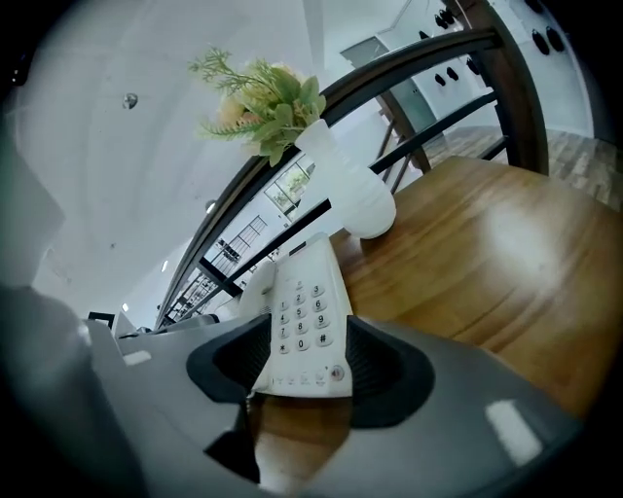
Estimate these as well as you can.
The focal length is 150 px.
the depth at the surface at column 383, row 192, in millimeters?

Approximately 256 mm.

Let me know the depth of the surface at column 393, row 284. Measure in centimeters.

Approximately 21.3 cm.

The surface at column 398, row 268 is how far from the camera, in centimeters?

Approximately 22.7 cm.

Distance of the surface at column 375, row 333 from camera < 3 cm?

No.

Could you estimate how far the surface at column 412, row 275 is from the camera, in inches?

Approximately 7.9 in.

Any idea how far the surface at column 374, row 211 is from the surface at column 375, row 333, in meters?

Approximately 0.250 m.

